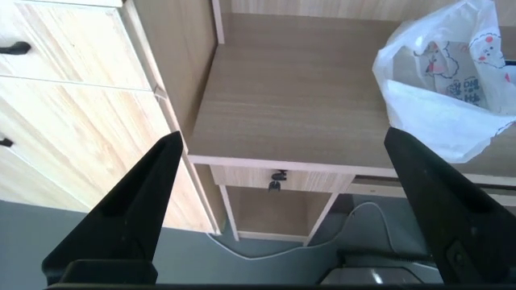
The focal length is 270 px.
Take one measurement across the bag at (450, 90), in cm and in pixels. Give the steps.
Actual size ≈ 27.6 cm
Opposite edges: (426, 16), (473, 157)
Apparent size = √((473 − 426)² + (157 − 16)²) = 149 px
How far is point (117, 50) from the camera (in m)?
0.352
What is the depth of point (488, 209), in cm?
8.0
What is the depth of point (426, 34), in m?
0.595
